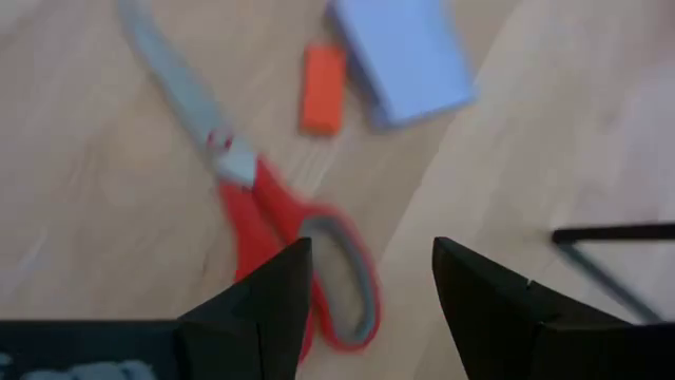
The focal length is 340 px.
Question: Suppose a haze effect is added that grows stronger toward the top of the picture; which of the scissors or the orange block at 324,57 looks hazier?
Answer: the orange block

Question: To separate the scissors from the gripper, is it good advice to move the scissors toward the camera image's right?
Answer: no

